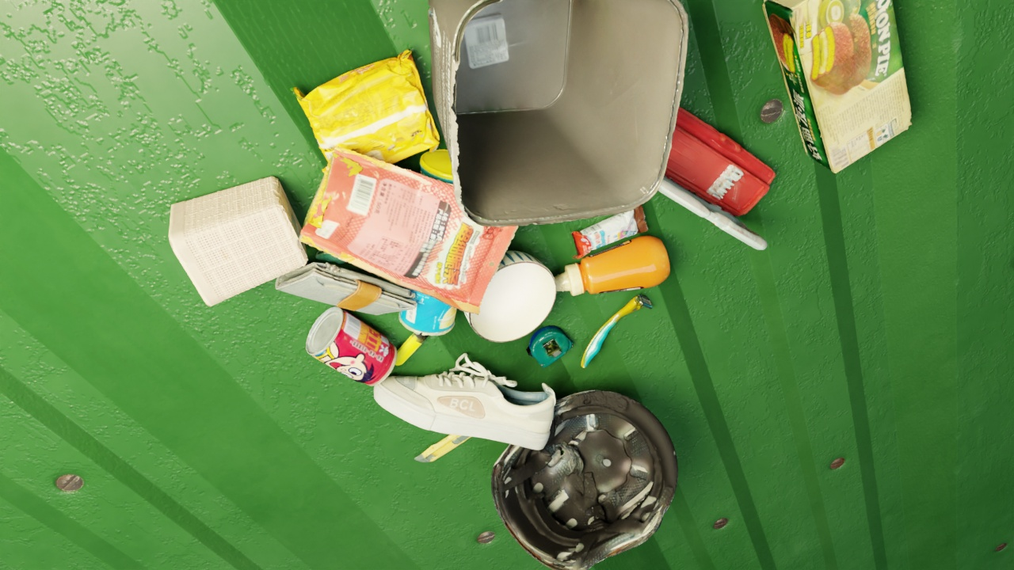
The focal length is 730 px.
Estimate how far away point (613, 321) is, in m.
1.00
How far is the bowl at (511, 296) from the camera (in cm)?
89.4
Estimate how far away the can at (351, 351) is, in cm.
88.5
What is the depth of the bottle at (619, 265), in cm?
93.4
